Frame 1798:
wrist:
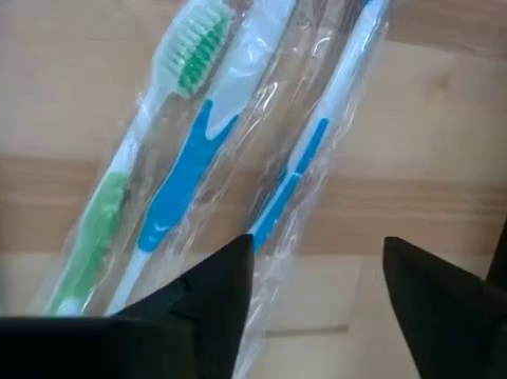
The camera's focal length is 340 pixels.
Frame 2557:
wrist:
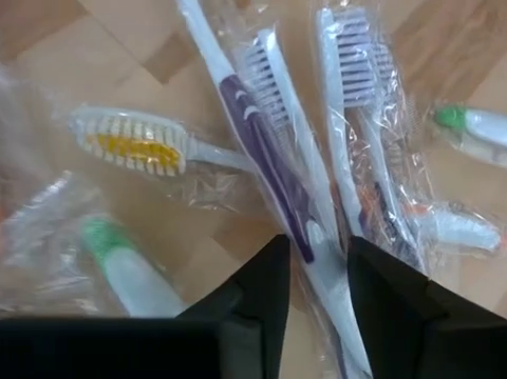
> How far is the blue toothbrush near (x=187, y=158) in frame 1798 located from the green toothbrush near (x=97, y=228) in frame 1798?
42 mm
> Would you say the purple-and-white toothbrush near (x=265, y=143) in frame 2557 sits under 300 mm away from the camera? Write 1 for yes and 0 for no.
1
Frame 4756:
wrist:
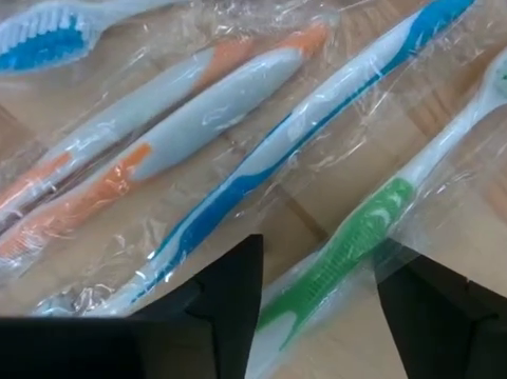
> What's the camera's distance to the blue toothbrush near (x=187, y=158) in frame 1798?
128 mm
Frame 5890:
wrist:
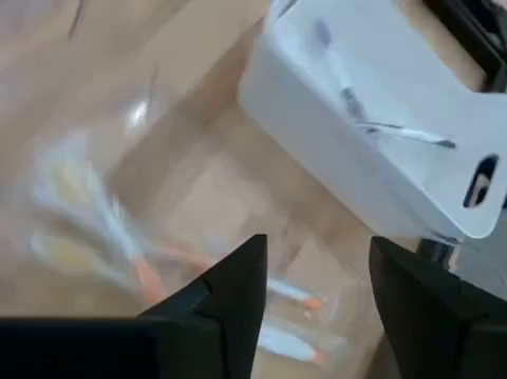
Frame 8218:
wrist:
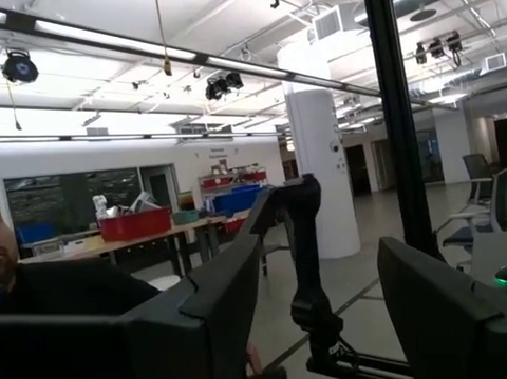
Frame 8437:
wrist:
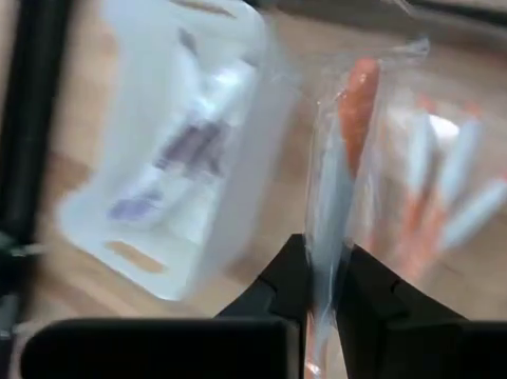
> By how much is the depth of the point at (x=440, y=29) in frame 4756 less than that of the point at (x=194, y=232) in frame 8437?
207 mm
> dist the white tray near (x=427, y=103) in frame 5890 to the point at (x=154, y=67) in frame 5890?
222 mm
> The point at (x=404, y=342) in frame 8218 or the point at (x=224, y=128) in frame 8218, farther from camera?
the point at (x=224, y=128) in frame 8218
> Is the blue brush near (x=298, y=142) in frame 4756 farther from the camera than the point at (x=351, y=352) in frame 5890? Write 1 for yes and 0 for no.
0
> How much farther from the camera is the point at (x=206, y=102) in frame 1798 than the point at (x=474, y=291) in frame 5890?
58 mm
